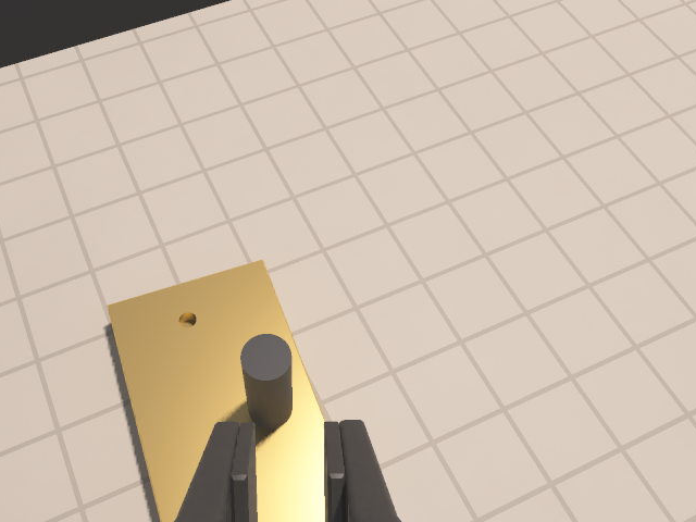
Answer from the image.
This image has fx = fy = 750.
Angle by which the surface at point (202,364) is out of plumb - 90 deg
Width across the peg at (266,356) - 1.3 cm
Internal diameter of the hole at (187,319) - 0.6 cm
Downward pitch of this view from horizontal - 58 deg
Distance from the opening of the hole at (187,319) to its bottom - 0.5 cm
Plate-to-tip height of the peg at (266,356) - 3.6 cm
